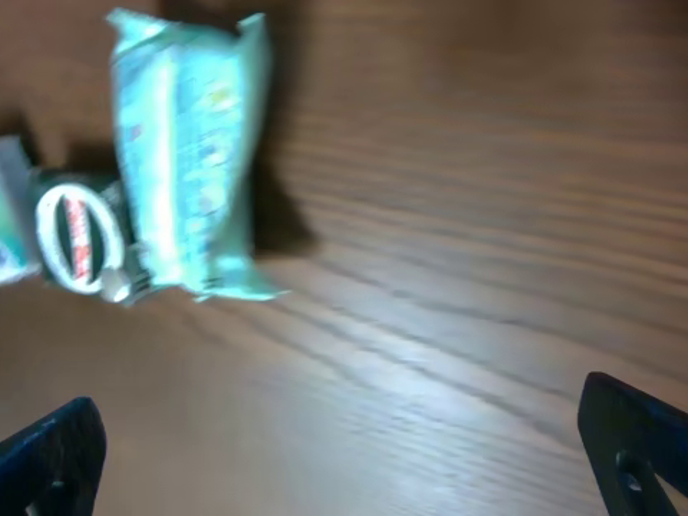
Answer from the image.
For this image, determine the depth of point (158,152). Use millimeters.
approx. 177 mm
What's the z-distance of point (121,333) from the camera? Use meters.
approx. 0.274 m
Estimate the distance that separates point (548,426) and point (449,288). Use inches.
approx. 2.8 in
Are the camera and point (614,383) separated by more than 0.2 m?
nope
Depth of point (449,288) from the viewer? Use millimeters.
approx. 194 mm
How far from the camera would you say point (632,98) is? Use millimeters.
approx. 153 mm
